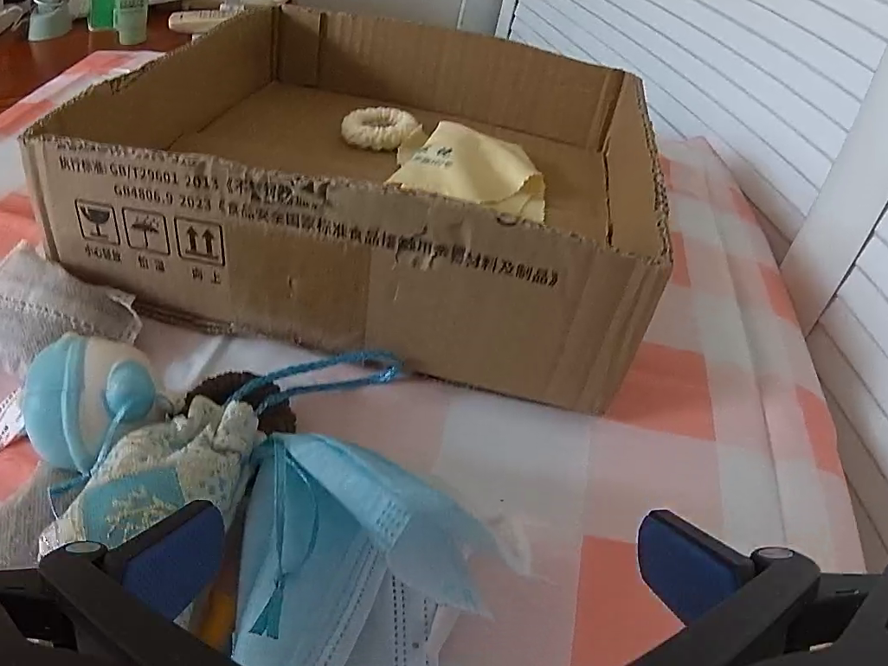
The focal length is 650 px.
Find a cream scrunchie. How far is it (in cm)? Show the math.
Pixel: (376, 128)
Edge pixels: (340, 129), (422, 129)
Apparent size = 422 − 340 = 82 px
True size ≈ 4.8 cm
Distance from the camera = focal length × true size ÷ apparent size = 650 × 4.8 ÷ 82 = 38.0 cm
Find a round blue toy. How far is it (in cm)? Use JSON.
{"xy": [80, 400], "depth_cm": 17.4}
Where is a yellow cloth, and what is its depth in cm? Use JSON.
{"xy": [469, 171], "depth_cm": 32.2}
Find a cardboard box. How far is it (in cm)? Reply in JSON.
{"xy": [370, 279], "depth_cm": 22.3}
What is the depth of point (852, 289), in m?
0.334
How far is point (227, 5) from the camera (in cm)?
69.7
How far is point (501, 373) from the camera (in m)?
0.241
